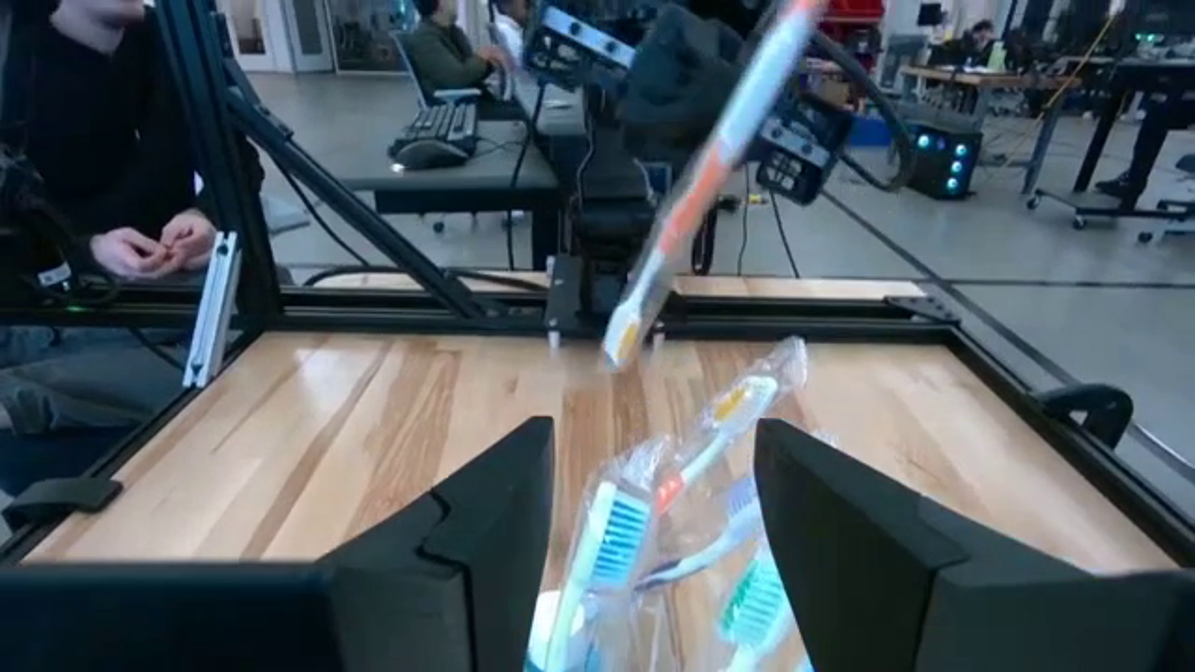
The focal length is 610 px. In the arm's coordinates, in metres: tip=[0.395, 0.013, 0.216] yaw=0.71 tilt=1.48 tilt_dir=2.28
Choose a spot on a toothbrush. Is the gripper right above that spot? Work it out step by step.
Toothbrush: pixel (611, 540)
Where the gripper would land: below the picture
Offset right in the picture ≈ -0.007 m
Offset up in the picture ≈ 0.035 m
Picture right, in the arm's axes = (cos(yaw), sin(yaw)) = (cos(0.71), sin(0.71)) = (0.758, 0.652)
Picture up, in the arm's axes = (-sin(yaw), cos(yaw)) = (-0.652, 0.758)
Move = offset right * picture right + offset up * picture up = -0.007 * (0.758, 0.652) + 0.035 * (-0.652, 0.758) = (-0.028, 0.022) m
Goal = tip + move = (0.395, 0.013) + (-0.028, 0.022) = (0.367, 0.035) m
Distance to move = sqrt((-0.028)^2 + 0.022^2) = 0.036 m
Lined up (within 0.02 m)? 0.036 >= 0.02, so no
